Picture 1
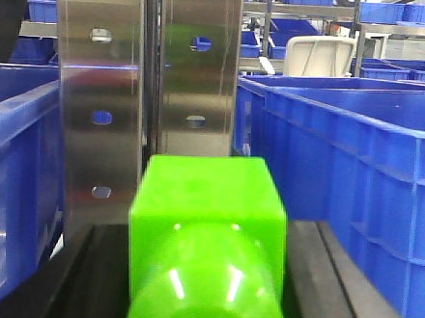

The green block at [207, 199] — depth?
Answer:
The green block at [207, 199] has a depth from the camera of 9.5 centimetres.
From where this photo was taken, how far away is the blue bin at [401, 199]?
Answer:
The estimated depth of the blue bin at [401, 199] from the camera is 30.0 centimetres.
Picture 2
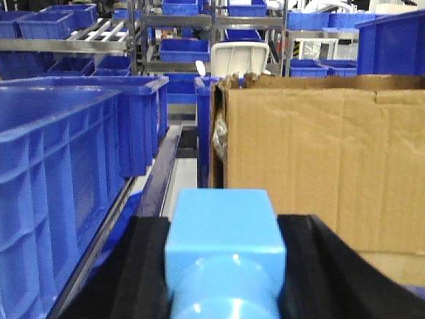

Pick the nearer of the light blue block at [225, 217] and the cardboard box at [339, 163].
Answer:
Between the light blue block at [225, 217] and the cardboard box at [339, 163], the one that comes first in depth is the light blue block.
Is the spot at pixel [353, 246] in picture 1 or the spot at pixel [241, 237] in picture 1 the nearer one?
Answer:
From the camera's viewpoint, the closer of the spot at pixel [353, 246] in picture 1 and the spot at pixel [241, 237] in picture 1 is the spot at pixel [241, 237] in picture 1.
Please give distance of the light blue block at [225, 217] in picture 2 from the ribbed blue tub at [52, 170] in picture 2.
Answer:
Going straight from the light blue block at [225, 217] in picture 2 to the ribbed blue tub at [52, 170] in picture 2 covers 28.2 centimetres.
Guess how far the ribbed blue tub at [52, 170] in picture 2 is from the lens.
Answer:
The distance from the camera to the ribbed blue tub at [52, 170] in picture 2 is 34.0 centimetres.
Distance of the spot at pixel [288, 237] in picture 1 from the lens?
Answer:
From where the picture was taken, the spot at pixel [288, 237] in picture 1 is about 10.6 centimetres away.
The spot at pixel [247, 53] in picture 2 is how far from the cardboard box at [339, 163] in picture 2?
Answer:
As the crow flies, the cardboard box at [339, 163] in picture 2 to the spot at pixel [247, 53] in picture 2 is 224.3 centimetres.
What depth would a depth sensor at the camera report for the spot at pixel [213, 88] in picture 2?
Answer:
The z-distance from the camera to the spot at pixel [213, 88] in picture 2 is 35.9 centimetres.
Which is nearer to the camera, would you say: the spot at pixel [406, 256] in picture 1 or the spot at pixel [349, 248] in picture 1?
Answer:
Between the spot at pixel [349, 248] in picture 1 and the spot at pixel [406, 256] in picture 1, the nearer to the camera turns out to be the spot at pixel [406, 256] in picture 1.
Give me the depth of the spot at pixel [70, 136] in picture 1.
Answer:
Along the camera's viewing axis, the spot at pixel [70, 136] in picture 1 is 27.4 centimetres out.
